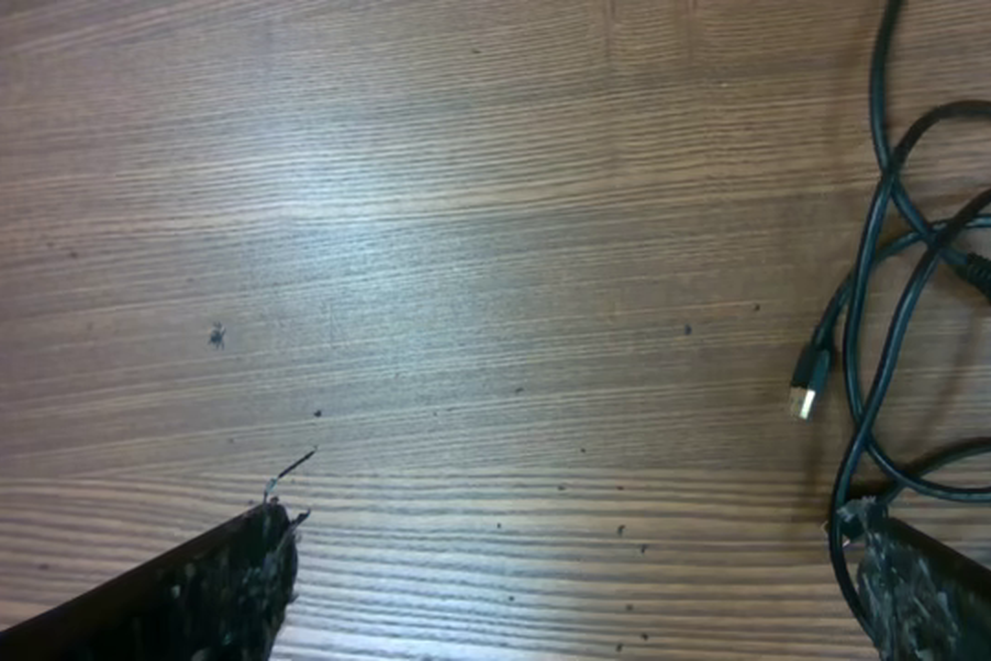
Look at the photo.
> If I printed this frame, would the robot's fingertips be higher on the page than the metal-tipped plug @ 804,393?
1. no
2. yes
1
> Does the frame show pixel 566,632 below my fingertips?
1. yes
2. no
1
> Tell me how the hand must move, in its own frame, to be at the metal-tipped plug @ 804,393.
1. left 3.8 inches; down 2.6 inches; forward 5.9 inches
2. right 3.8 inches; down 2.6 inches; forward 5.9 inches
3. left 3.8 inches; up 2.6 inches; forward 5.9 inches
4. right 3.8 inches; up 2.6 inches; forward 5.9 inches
2
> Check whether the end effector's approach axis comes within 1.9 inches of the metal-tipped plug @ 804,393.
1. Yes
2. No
2
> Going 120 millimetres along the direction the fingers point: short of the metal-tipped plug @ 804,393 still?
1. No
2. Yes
2
